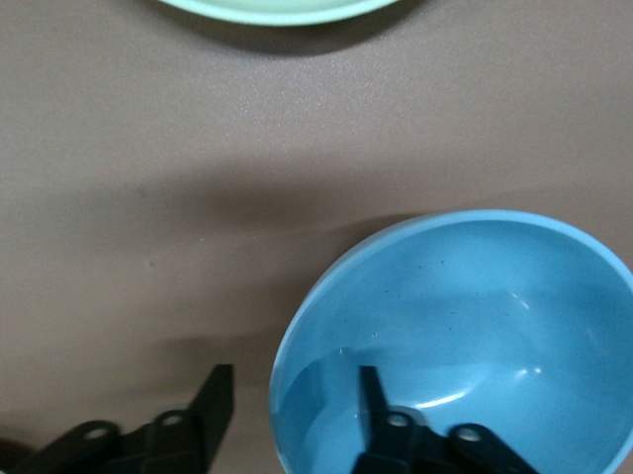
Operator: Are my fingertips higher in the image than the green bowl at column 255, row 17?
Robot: No.
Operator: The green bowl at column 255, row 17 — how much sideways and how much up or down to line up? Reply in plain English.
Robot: Pointing the fingers straight at the green bowl at column 255, row 17 calls for a shift of 0.010 m left and 0.137 m up.
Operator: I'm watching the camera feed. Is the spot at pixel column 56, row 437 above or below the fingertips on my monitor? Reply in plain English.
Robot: The spot at pixel column 56, row 437 appears below the fingertips in the camera image.
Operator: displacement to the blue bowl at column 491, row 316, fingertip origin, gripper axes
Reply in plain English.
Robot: For the jaws to reach the blue bowl at column 491, row 316, they need to travel 0.084 m right, 0.030 m up and 0.003 m forward.
